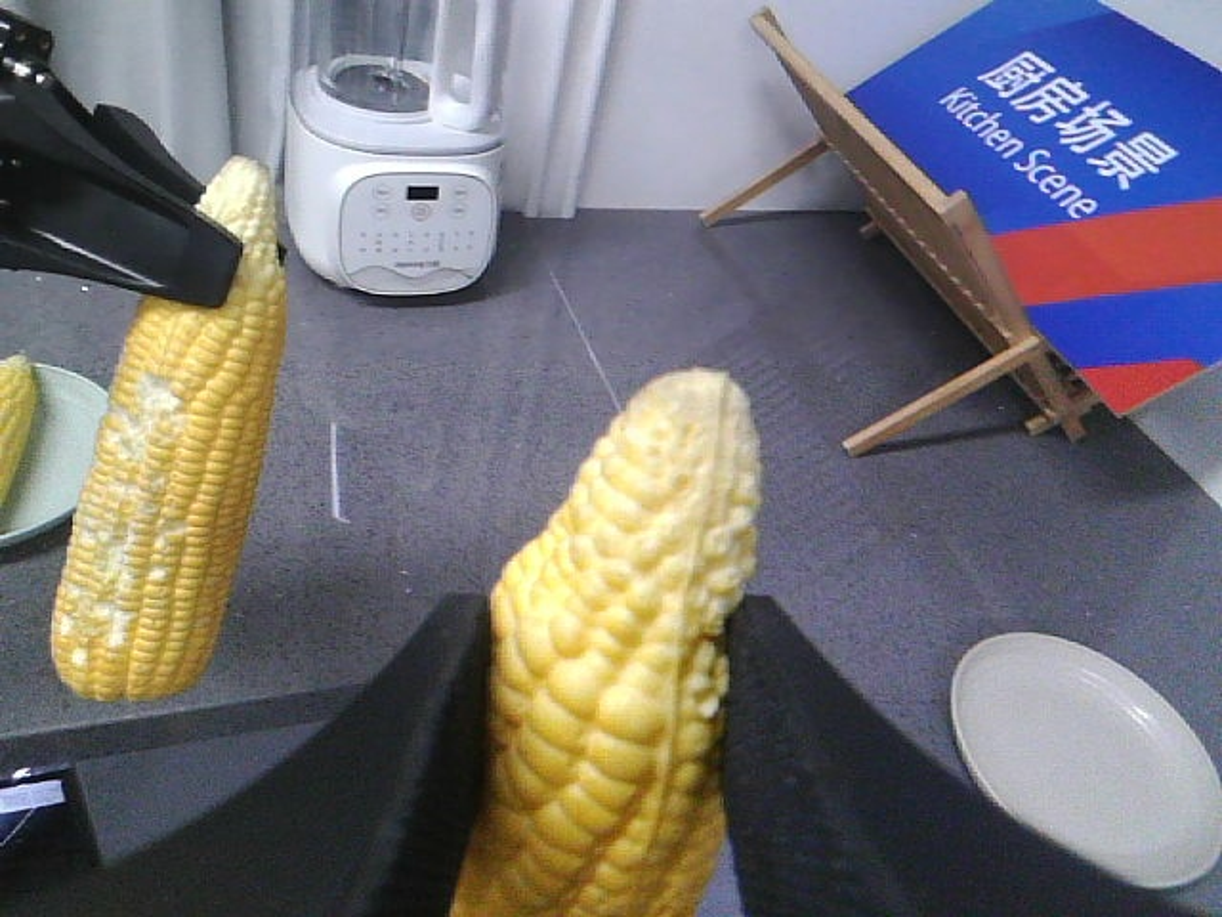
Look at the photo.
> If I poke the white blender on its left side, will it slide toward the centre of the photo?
yes
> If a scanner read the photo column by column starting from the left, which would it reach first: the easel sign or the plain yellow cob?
the plain yellow cob
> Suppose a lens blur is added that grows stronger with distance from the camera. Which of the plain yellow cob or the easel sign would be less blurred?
the plain yellow cob
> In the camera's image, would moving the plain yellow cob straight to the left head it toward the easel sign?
no
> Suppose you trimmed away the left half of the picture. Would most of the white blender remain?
no
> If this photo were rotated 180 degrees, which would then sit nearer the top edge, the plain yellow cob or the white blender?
the plain yellow cob
